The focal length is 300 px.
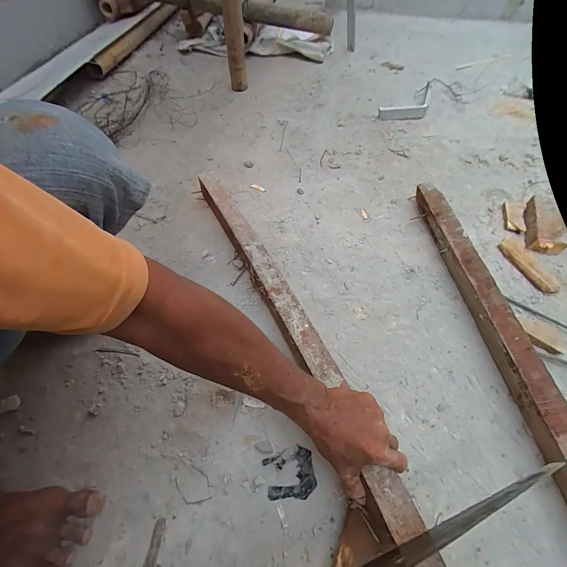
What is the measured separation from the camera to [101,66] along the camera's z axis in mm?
1096

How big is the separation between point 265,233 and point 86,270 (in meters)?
0.502

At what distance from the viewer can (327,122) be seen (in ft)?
3.164

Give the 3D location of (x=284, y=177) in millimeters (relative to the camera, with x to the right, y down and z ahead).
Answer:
(3, -285, 801)

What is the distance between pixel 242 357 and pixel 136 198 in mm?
192

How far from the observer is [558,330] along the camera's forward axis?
545 mm

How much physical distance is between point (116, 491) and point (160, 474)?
6.0 cm

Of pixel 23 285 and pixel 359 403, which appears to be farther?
pixel 359 403

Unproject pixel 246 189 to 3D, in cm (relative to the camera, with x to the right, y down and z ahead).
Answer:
(-9.3, -24.0, 76.0)

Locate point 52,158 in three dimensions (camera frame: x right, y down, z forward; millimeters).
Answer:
(-180, -97, 233)

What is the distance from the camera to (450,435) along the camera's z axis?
0.453 meters

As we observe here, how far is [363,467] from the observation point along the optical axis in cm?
34.2

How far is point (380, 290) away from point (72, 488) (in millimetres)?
580

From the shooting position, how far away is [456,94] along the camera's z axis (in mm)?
1115

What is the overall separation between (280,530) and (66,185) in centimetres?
45.7

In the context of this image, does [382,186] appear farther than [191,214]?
Yes

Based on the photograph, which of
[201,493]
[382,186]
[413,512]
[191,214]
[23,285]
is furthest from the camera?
[382,186]

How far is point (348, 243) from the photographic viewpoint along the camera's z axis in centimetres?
66.2

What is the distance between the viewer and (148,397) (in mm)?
476

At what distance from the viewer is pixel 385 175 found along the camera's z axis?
810mm

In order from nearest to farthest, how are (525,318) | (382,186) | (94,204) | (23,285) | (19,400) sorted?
(23,285) → (94,204) → (19,400) → (525,318) → (382,186)

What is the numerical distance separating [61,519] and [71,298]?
36.9cm
